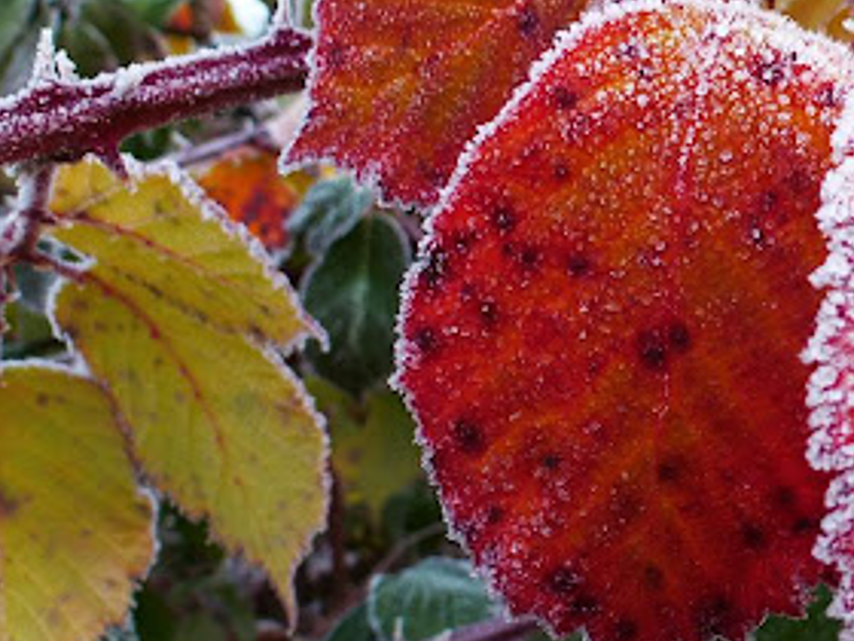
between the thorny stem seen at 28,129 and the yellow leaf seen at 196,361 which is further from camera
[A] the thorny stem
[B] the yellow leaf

[B] the yellow leaf

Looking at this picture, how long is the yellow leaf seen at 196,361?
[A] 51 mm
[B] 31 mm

[A] 51 mm

